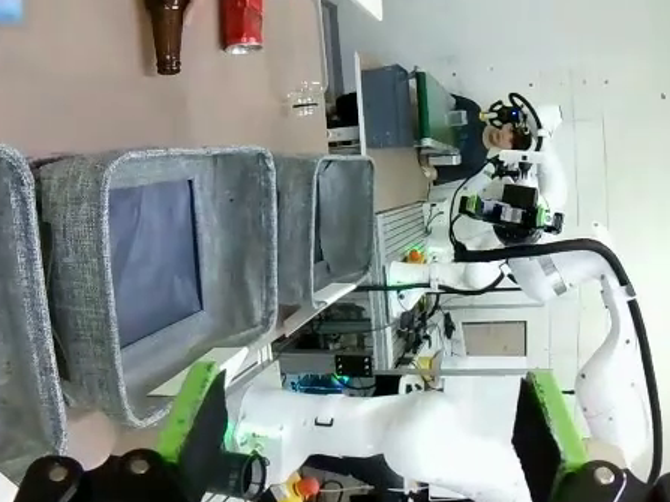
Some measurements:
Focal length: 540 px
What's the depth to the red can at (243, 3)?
Somewhere near 62.1 cm.
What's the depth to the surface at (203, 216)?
Somewhere near 58.4 cm.
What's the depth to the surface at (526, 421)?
Somewhere near 13.0 cm.
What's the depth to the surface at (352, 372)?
Somewhere near 219.4 cm.
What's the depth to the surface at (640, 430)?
Somewhere near 73.6 cm.
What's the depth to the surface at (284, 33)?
Somewhere near 81.1 cm.
